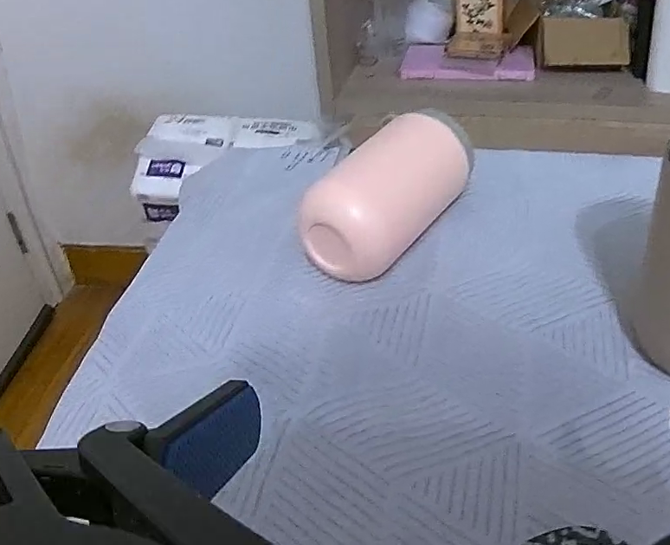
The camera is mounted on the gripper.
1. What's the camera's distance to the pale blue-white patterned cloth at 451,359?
29.8 centimetres.
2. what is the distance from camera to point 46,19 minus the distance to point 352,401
86.4 centimetres.
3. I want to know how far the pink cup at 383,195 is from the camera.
32.9 centimetres.
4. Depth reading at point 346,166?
33.7 centimetres.
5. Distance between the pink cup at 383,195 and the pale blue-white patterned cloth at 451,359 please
9.1 centimetres.
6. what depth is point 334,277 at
34.6 centimetres.
